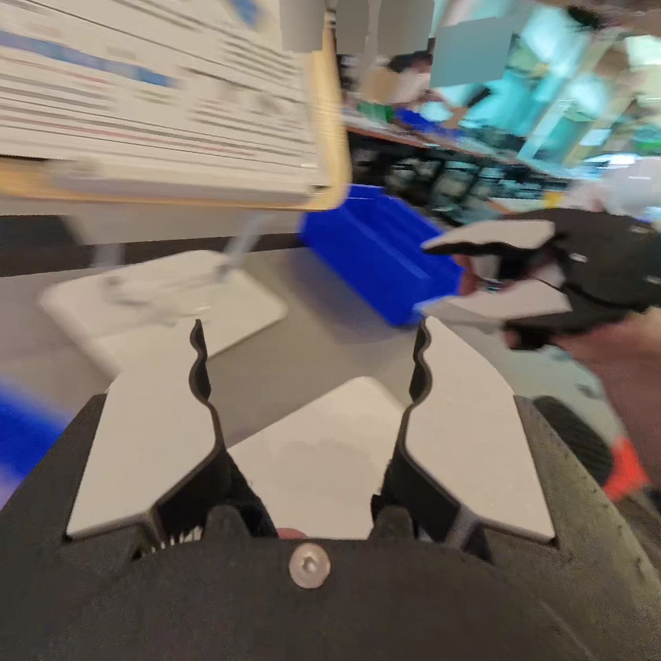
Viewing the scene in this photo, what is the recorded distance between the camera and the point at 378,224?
0.73 meters

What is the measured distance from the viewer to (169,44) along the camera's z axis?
24.9cm

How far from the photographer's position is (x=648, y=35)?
5.16 m

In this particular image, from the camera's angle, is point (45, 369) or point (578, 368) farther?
point (578, 368)

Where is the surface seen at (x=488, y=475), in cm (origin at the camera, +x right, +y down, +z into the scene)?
(3.2, 3.0, 6.7)

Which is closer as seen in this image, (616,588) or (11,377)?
(616,588)

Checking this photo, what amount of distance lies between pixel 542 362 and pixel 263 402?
21.76 inches

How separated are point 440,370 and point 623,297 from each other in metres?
0.20

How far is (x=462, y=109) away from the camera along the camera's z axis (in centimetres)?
322.4

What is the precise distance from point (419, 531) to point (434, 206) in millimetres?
4455

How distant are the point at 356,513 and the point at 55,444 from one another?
27.2 cm

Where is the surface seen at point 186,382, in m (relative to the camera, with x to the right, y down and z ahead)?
(-0.040, 0.014, 0.086)

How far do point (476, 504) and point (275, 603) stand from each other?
40mm

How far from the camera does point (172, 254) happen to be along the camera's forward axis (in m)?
0.45

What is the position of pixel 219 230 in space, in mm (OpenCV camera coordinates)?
(-191, -169, 545)

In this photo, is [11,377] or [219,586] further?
[11,377]

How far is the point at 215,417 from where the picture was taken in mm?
76

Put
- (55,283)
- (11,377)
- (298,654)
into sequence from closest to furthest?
(298,654) → (11,377) → (55,283)

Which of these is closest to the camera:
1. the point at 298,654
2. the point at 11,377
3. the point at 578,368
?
the point at 298,654

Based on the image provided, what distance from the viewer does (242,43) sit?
29.3 centimetres

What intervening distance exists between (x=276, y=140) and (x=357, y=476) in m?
0.33

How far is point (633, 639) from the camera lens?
0.05 metres

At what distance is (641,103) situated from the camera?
532.2 cm
